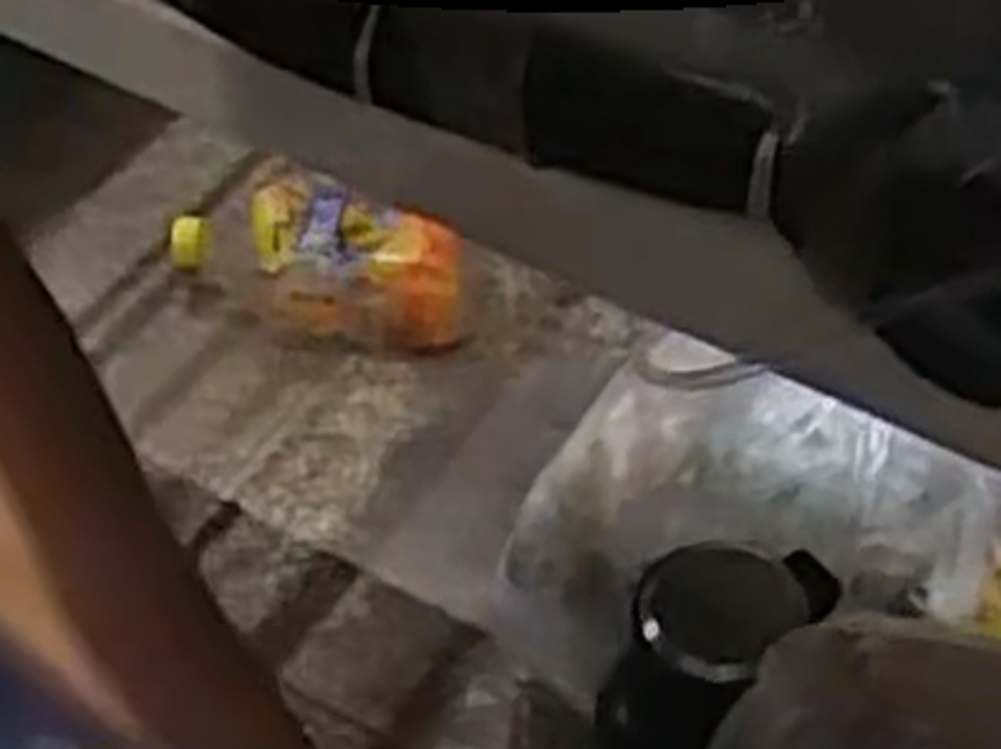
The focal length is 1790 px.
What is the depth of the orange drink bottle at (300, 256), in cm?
117.5
